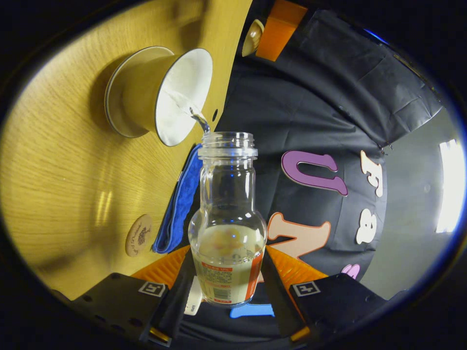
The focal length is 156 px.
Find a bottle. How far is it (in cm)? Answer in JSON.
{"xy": [227, 233], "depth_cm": 9.1}
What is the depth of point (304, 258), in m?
0.539
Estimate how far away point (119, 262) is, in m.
0.184
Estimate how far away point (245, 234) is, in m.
0.092
